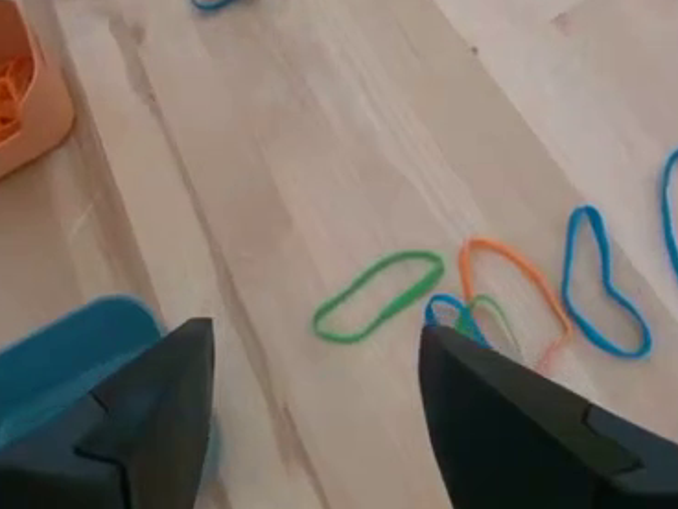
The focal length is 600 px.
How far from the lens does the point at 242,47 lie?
1.297 feet

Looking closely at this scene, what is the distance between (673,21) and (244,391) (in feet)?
1.021

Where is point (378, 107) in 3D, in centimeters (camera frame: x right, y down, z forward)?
(2.3, -8.8, 36.3)

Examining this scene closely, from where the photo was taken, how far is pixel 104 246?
366 millimetres

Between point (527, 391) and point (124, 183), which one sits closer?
point (527, 391)

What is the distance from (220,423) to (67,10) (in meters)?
0.339

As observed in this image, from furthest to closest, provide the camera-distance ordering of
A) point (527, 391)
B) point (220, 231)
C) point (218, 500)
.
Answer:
point (220, 231), point (218, 500), point (527, 391)

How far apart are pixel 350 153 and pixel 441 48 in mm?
85

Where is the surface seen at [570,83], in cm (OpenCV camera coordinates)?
(12.7, -9.5, 34.6)

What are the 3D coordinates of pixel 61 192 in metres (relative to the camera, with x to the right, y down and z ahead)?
(-0.189, -0.042, 0.384)

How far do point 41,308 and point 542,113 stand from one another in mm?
322

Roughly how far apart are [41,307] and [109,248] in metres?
0.058

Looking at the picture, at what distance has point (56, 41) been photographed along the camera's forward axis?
1.406ft

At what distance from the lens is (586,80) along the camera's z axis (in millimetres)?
345

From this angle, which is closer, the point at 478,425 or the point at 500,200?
the point at 478,425

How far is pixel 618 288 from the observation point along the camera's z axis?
309mm

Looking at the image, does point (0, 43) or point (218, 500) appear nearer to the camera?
point (218, 500)

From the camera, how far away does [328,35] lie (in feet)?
1.264

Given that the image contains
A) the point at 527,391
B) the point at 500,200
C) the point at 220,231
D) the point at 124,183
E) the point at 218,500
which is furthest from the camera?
the point at 124,183

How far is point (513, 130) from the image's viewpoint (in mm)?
344

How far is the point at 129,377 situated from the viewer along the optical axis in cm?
7.6

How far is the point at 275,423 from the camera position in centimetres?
31.5

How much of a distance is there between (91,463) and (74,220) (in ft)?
1.172
